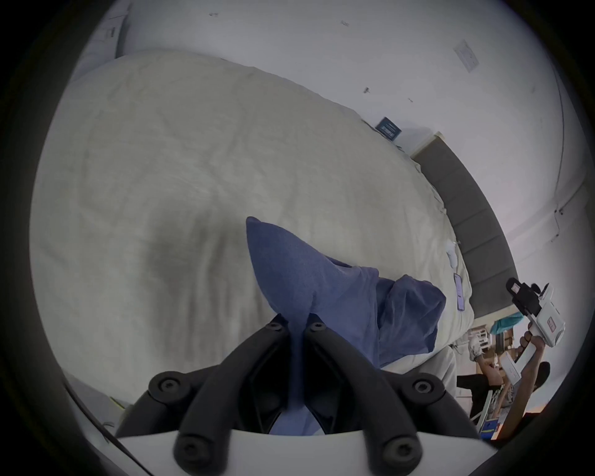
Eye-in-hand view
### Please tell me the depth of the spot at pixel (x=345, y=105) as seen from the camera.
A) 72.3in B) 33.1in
B

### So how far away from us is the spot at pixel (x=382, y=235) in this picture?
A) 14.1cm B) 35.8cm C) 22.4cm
B

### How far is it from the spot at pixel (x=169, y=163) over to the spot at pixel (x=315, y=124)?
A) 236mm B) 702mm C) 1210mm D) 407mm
D

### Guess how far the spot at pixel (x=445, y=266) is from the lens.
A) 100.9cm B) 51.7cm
B

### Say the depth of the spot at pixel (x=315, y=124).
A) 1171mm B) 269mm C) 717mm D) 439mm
D

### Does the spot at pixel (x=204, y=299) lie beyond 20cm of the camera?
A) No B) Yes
A

